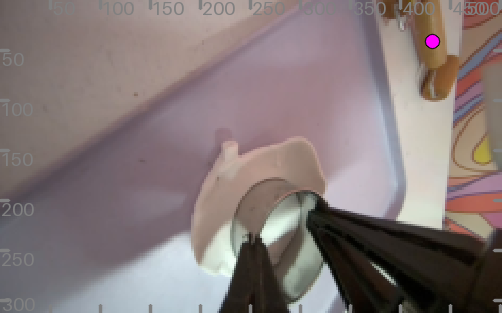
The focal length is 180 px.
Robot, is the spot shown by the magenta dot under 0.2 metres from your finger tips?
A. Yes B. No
B

